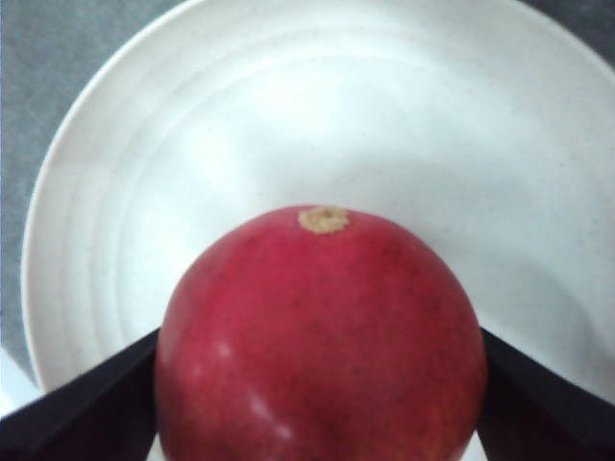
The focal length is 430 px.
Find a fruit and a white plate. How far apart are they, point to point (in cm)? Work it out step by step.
Fruit: at (321, 338), depth ≈ 7.6 cm
White plate: at (454, 119), depth ≈ 13.5 cm
Gap across the image ≈ 6.7 cm
Depth gap = 13.5 − 7.6 = 5.9 cm
Straight-line distance = √(gap across the image² + depth gap²) = √(6.7² + 5.9²) = 8.9 cm
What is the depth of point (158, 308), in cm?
15.8
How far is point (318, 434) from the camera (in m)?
0.071
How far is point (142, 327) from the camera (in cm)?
15.8
